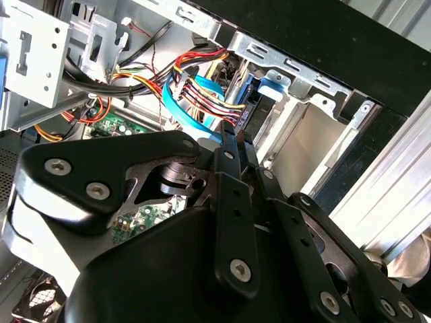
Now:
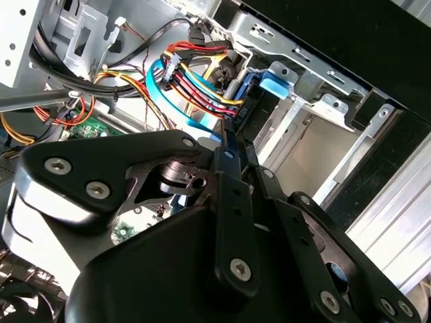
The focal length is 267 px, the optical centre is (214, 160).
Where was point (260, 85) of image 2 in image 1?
[258, 90]
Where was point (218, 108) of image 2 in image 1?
[221, 110]
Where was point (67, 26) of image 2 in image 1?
[78, 30]
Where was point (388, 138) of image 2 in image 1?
[369, 130]
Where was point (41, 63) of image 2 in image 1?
[67, 78]
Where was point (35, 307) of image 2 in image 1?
hidden
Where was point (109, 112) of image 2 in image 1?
[124, 106]
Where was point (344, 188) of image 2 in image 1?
[333, 172]
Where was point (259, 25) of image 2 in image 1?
[255, 44]
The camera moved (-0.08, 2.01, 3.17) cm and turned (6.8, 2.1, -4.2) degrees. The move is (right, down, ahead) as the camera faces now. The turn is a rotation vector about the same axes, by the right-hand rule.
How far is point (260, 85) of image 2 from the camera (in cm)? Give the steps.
In image 1: (258, 90)
Lens distortion: small
Corrected for the turn = (258, 90) rotated by (-6.8, -2.1, 4.2) degrees = (251, 126)
Parallax in y = 126 - 85 = 41 px
Pixels from centre = 126 - 160 = -34 px
Depth = (focal length * move down - pixels from centre * move ahead) / parallax = (267 * 2.01 - (-34) * 3.17) / 41 = (536.67 - (-107.78)) / 41 = 644.45 / 41 = 15.7 cm
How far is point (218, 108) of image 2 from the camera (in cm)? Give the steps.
In image 1: (221, 110)
Lens distortion: small
Corrected for the turn = (221, 110) rotated by (-6.8, -2.1, 4.2) degrees = (214, 143)
Parallax in y = 143 - 108 = 35 px
Pixels from centre = 143 - 160 = -17 px
Depth = (focal length * move down - pixels from centre * move ahead) / parallax = (267 * 2.01 - (-17) * 3.17) / 35 = (536.67 - (-53.89)) / 35 = 590.56 / 35 = 16.9 cm
